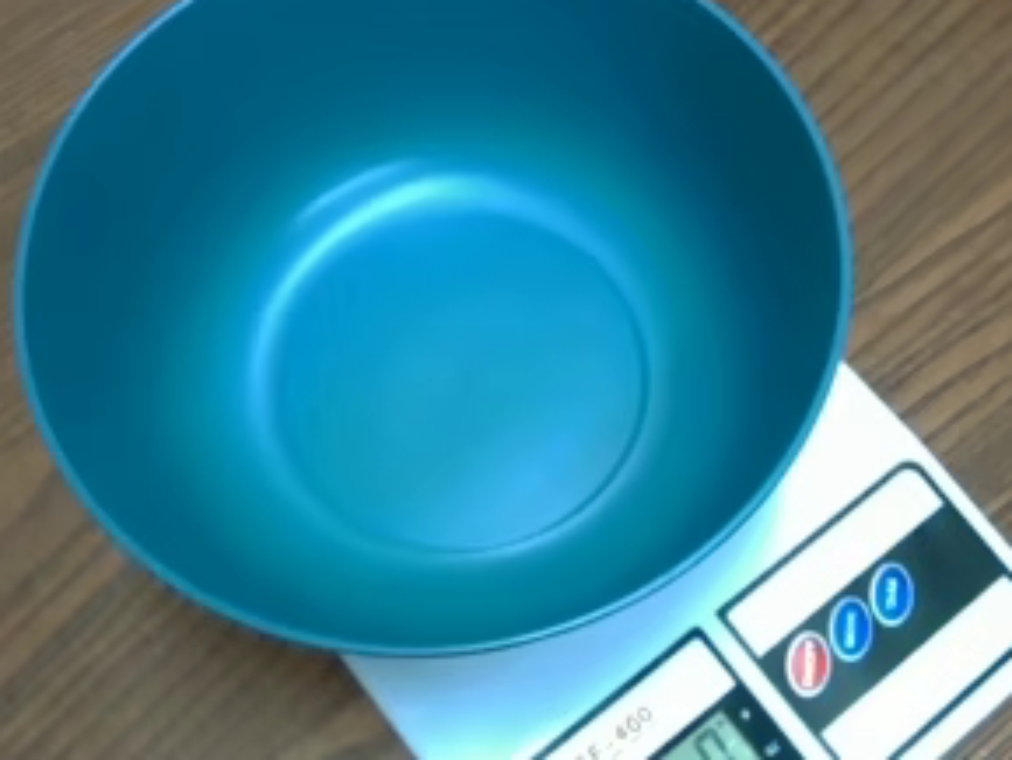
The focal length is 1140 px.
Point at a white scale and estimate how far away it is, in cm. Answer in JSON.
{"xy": [660, 754], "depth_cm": 27.5}
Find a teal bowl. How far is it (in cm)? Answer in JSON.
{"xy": [435, 295], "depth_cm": 29.7}
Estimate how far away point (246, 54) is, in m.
0.259
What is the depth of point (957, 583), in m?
0.292
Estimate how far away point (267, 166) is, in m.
0.281
